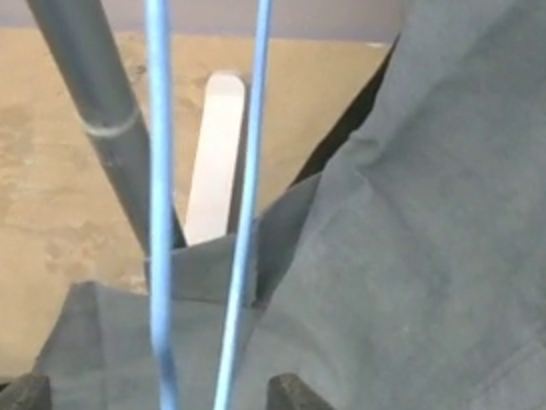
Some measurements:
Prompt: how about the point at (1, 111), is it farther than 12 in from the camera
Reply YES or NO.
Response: YES

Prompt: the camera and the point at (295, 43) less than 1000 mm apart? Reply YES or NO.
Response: YES

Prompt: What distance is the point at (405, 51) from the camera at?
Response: About 36.2 cm.

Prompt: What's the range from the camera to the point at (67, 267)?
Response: Looks like 54.6 cm.

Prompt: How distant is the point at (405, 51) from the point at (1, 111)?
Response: roughly 36.4 cm

